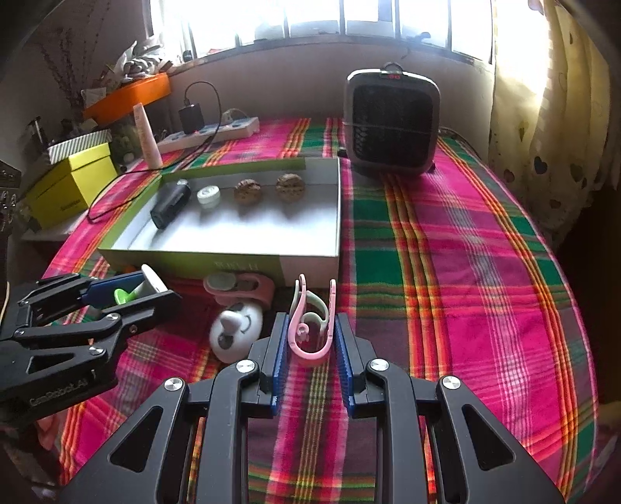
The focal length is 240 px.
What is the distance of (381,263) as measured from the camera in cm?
18.5

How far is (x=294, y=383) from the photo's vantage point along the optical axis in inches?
5.11

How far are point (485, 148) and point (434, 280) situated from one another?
24.22 inches

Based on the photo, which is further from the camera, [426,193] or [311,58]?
[311,58]

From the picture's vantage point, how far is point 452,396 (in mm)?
55

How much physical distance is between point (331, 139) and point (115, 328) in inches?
15.84

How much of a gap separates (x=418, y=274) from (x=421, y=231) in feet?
0.171

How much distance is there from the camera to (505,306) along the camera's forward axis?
144mm

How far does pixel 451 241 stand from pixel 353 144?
164 millimetres

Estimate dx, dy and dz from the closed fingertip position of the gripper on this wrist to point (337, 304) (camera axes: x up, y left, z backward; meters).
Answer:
(0.005, -0.019, -0.035)

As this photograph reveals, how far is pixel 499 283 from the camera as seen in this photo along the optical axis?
0.522ft

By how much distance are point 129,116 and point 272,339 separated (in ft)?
2.256

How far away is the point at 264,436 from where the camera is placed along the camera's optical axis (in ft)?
0.352

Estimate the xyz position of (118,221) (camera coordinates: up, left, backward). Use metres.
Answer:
(0.043, 0.211, -0.201)

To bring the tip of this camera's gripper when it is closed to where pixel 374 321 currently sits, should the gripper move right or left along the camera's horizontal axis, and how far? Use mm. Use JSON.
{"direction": "right", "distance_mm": 43}

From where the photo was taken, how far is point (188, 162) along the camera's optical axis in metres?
0.375

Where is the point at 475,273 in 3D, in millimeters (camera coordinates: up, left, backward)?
(-12, -143, -169)

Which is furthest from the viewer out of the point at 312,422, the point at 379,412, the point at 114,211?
the point at 114,211

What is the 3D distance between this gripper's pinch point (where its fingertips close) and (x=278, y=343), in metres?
0.039

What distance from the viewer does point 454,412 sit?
49mm

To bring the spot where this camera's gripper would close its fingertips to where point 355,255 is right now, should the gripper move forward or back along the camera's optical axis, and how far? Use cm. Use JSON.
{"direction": "forward", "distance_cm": 6.4}

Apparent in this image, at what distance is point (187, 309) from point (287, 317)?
0.334 feet

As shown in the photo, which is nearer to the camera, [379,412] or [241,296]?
[379,412]

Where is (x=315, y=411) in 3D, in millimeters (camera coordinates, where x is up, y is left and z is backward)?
(-87, -4, -117)

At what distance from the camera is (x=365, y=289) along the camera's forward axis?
17.0cm

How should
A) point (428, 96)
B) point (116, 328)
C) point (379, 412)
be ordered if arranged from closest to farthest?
point (379, 412)
point (116, 328)
point (428, 96)

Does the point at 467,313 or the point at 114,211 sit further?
the point at 114,211
